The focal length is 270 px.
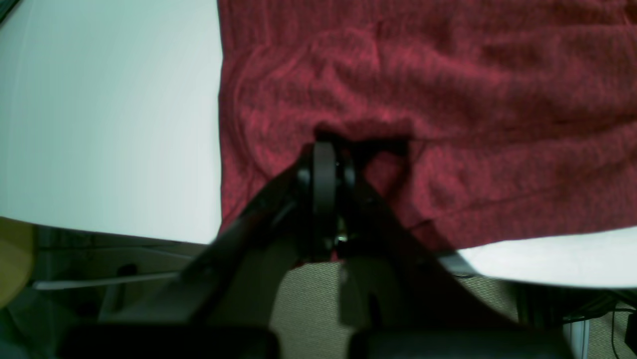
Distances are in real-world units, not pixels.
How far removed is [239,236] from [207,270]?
1.2cm

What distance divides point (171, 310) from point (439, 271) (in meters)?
0.056

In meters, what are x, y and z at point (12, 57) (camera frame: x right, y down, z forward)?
(-0.208, -0.083, 0.175)

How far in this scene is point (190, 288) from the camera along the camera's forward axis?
55mm

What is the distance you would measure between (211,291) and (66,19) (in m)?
0.205

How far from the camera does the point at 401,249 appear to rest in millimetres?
67

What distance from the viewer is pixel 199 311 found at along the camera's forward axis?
50 mm

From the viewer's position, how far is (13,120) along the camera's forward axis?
18.0 centimetres

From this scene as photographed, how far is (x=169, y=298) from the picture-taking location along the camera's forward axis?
5.3 cm

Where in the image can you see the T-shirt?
(423, 75)

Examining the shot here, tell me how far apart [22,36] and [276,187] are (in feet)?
0.717

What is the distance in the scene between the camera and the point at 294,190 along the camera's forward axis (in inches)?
3.67

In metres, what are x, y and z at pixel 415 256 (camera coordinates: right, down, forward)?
(0.022, 0.018, 0.066)

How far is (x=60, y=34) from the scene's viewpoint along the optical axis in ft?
0.522

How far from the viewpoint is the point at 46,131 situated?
0.563 feet
